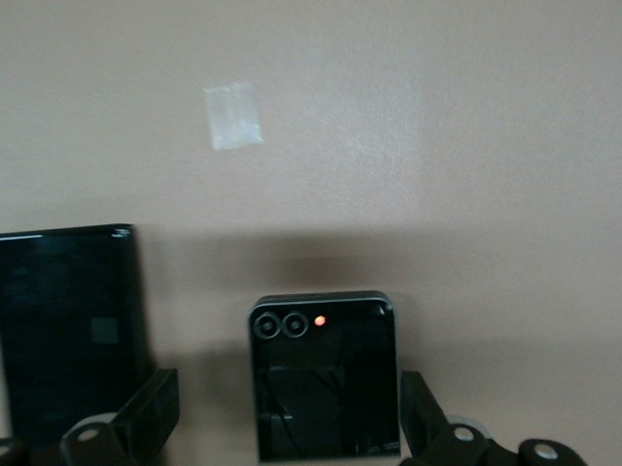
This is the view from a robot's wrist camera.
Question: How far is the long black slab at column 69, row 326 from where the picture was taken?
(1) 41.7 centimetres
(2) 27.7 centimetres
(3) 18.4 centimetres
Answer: 3

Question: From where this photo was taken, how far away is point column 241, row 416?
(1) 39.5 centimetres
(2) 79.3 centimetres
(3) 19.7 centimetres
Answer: 3

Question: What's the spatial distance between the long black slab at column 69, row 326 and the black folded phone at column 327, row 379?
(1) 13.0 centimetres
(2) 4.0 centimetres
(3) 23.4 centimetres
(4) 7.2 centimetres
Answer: 1

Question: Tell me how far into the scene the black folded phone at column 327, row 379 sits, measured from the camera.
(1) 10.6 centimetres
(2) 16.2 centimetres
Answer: 2

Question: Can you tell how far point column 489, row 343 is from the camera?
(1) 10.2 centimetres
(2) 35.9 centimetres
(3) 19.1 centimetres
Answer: 3

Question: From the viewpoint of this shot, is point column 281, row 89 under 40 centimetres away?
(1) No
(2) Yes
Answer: 2

